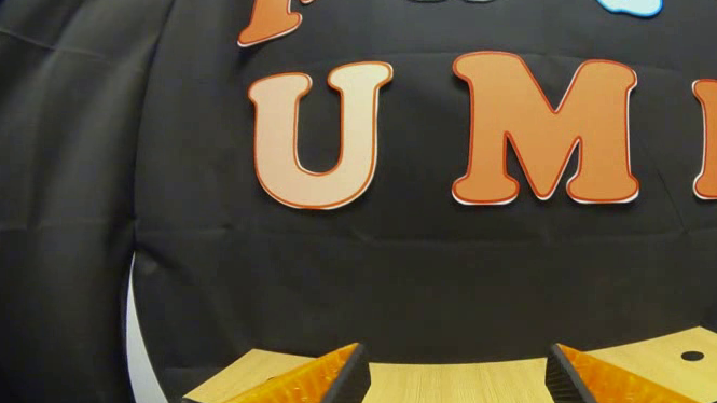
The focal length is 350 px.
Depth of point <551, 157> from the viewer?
0.492 m
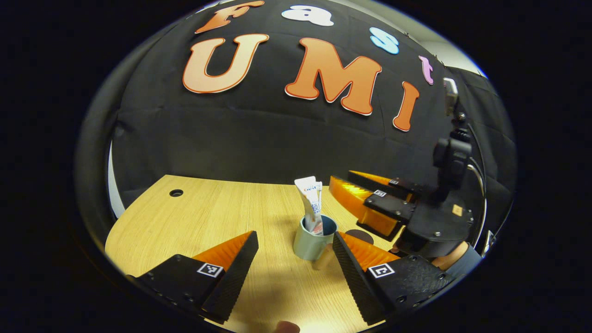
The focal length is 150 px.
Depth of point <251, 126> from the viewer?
0.444 m
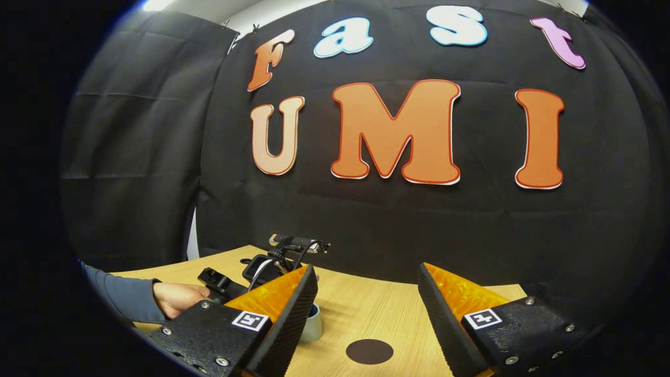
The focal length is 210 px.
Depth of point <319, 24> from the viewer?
0.616 m
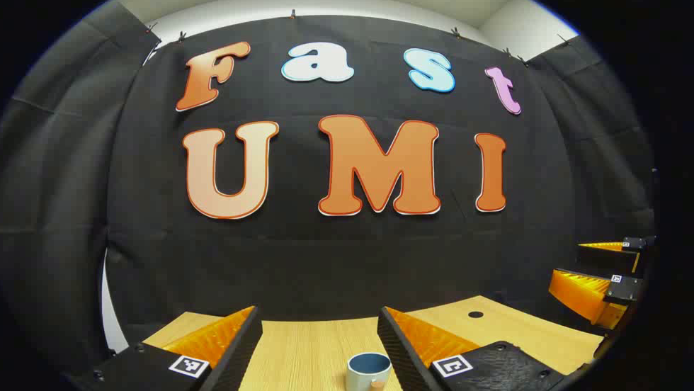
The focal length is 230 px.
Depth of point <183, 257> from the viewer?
0.501 m
